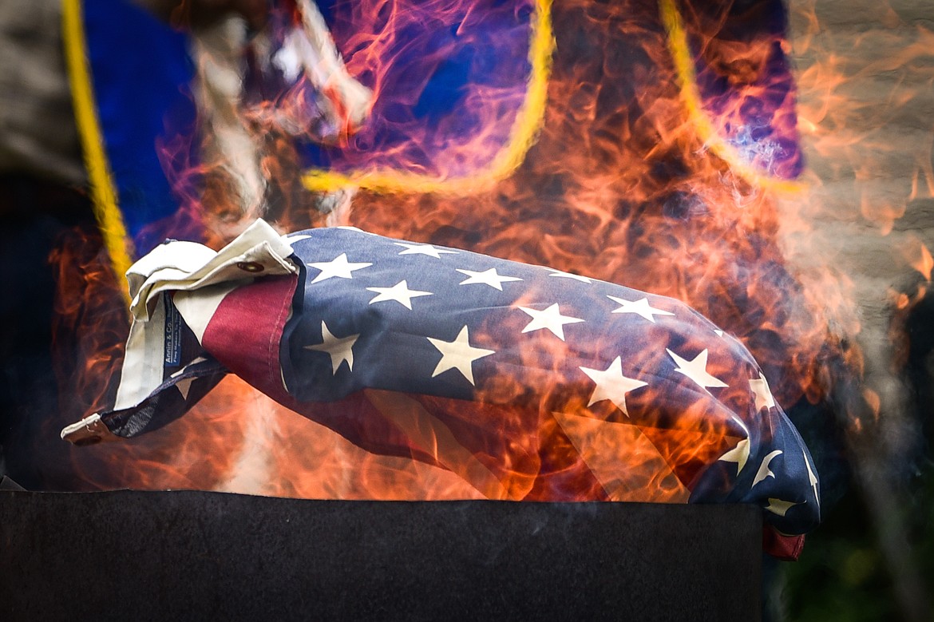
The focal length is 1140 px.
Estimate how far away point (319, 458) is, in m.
0.97
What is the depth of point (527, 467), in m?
0.89
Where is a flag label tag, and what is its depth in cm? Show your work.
Position in the image: (172, 334)
Opposite edges: (169, 296), (174, 366)
Span in pixels = √((174 - 169)² + (366 - 296)²) = 70 px
True span ≈ 5.5 cm
Depth = focal length · true span / span in pixels = 1140 · 5.5 / 70 = 89.6 cm
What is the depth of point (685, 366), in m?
0.84
